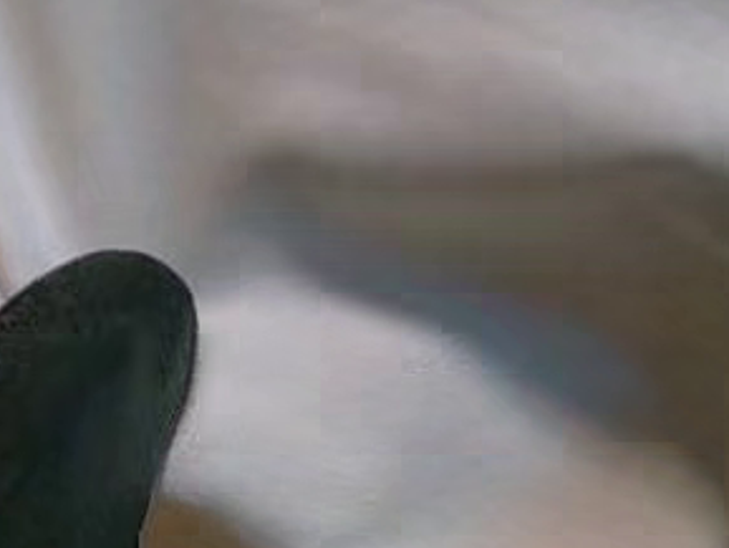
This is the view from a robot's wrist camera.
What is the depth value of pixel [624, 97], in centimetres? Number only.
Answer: 8.1
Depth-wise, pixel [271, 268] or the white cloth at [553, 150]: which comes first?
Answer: white cloth at [553, 150]
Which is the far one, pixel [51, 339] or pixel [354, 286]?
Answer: pixel [354, 286]
